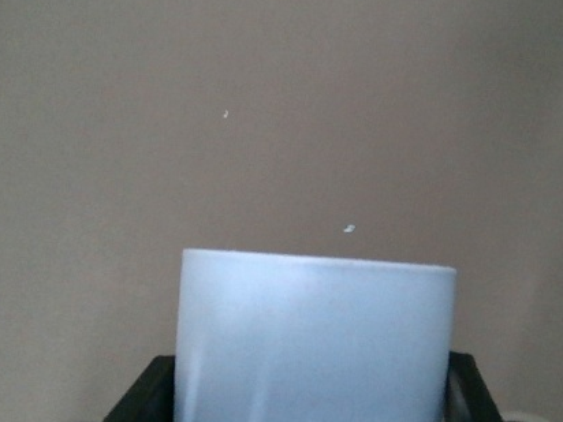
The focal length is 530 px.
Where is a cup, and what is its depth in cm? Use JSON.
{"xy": [313, 357], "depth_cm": 12.1}
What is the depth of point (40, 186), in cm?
49.3
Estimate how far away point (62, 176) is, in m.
0.493
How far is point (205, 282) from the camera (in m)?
0.130
